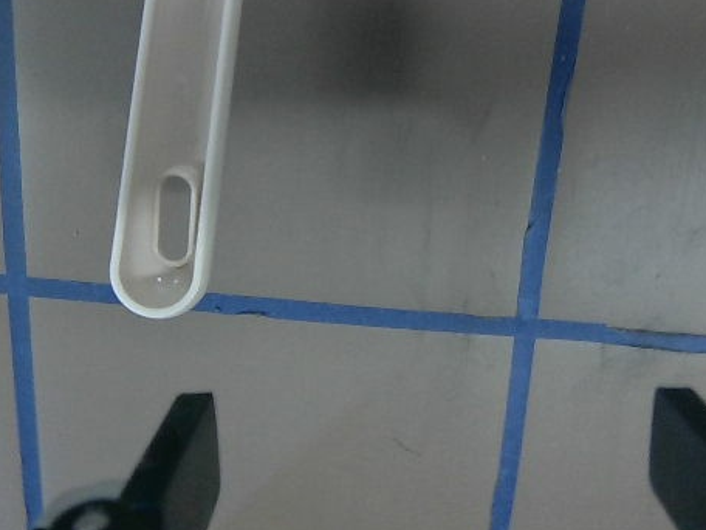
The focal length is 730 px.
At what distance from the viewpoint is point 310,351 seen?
1.143 feet

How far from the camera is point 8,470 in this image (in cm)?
37.9

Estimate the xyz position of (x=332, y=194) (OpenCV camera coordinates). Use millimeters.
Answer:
(-9, -32, 323)

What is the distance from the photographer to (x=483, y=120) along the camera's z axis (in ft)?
1.014

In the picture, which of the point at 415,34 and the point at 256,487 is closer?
the point at 415,34

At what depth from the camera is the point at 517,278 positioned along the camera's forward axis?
331 mm

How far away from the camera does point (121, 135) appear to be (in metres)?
0.320

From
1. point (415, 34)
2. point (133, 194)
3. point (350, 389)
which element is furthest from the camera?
point (350, 389)

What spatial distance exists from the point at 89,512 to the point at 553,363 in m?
0.275

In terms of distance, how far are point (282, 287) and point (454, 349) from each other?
0.282 feet

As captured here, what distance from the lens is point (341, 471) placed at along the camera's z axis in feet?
1.211

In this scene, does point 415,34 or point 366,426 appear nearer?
point 415,34

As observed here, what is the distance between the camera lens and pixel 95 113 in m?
0.318

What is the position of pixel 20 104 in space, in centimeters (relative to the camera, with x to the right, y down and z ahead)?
(-14.5, -7.0, 31.8)

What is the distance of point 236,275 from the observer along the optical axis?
33.8 centimetres

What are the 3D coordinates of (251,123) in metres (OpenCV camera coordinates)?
(-0.044, -0.062, 0.315)

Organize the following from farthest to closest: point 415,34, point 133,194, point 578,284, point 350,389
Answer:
point 350,389
point 578,284
point 415,34
point 133,194

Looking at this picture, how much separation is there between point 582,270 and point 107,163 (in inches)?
8.64

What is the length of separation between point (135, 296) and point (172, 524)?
0.131 metres

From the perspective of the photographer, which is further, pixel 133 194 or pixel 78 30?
pixel 78 30

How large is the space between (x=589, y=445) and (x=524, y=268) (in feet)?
0.323

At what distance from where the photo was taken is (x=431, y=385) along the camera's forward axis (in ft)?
1.151

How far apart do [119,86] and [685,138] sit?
24.6cm
